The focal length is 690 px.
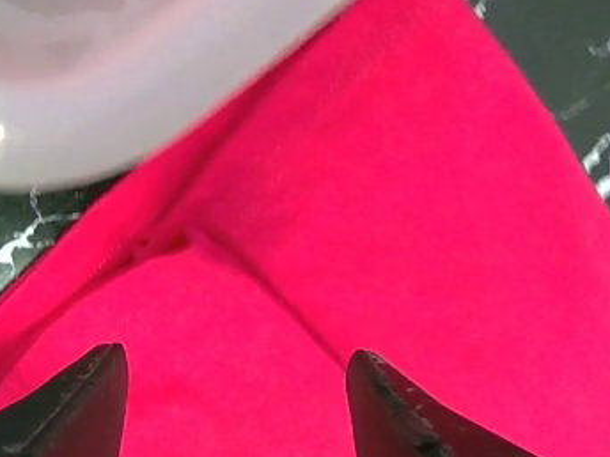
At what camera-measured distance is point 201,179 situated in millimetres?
201

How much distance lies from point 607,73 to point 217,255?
148mm

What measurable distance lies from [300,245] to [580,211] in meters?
0.104

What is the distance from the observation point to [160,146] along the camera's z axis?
0.314ft

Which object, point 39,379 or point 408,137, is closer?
point 39,379

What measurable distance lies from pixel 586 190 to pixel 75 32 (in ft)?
0.650

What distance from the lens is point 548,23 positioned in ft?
0.770

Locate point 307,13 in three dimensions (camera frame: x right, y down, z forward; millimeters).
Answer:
(0, -30, 98)

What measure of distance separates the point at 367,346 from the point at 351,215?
4.7 cm

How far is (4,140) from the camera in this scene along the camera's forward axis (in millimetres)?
87

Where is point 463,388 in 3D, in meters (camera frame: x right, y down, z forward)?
(0.059, 0.060, 0.258)

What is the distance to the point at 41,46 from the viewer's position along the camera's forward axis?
0.322 ft

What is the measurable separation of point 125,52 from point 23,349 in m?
0.131

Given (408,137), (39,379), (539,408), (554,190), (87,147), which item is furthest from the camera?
(539,408)

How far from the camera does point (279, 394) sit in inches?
9.11

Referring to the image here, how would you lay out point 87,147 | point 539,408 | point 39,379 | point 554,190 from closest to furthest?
point 87,147
point 39,379
point 554,190
point 539,408

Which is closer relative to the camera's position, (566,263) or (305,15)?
(305,15)

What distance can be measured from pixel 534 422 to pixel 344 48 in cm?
16.6

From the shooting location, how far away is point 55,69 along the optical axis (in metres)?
0.090

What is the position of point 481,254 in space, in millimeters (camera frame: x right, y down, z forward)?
(60, 9, 245)

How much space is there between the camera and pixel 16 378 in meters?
0.192

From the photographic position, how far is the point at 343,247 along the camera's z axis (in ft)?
0.738

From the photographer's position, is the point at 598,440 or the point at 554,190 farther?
the point at 598,440
